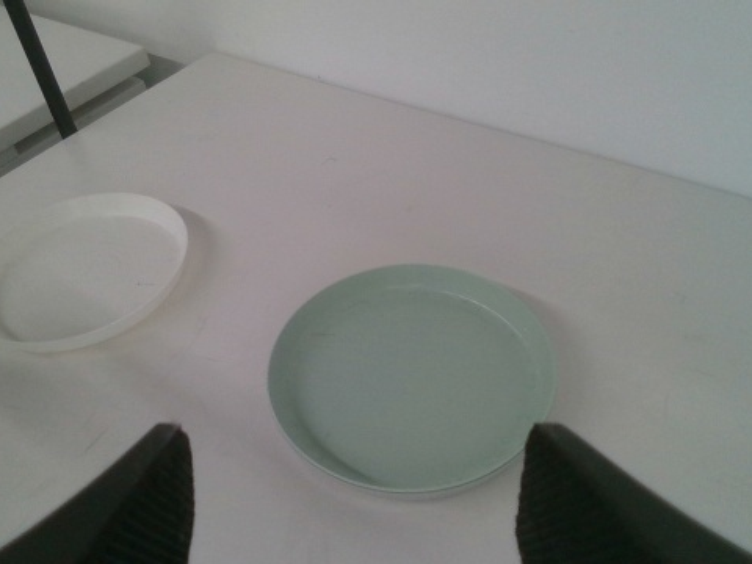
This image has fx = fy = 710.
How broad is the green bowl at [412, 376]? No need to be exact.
18 centimetres

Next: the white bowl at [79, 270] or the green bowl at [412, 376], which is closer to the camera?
the green bowl

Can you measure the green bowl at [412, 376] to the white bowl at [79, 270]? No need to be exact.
31 centimetres

